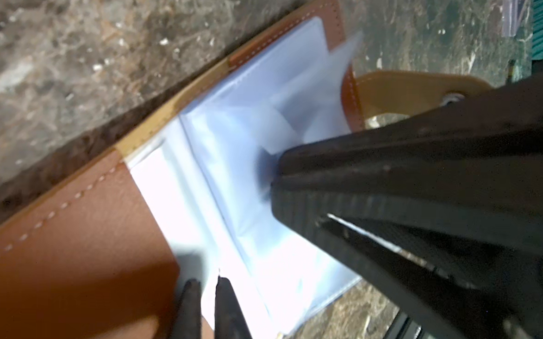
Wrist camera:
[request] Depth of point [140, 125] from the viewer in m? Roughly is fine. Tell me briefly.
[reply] 0.08 m, roughly.
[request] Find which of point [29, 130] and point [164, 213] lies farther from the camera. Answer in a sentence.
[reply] Point [164, 213] is further.
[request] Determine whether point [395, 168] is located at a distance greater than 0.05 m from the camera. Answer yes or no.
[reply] Yes.
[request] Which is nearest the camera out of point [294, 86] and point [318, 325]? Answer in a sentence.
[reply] The closer one is point [294, 86].
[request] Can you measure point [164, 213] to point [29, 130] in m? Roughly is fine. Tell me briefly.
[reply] Straight line: 0.04 m.
